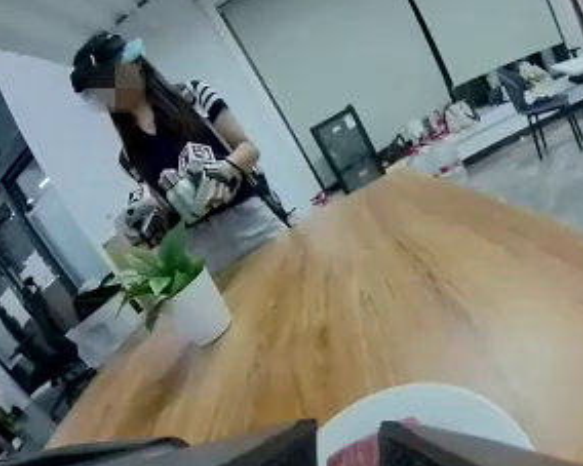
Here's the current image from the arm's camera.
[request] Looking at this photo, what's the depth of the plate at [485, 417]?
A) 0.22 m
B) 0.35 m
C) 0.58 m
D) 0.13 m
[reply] D)
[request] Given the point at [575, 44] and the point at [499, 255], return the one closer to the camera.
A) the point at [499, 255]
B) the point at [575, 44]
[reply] A)
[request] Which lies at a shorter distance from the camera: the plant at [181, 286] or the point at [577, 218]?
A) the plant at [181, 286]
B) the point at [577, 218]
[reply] A)
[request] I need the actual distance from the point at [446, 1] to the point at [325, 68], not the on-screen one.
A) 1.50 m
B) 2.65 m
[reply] A)
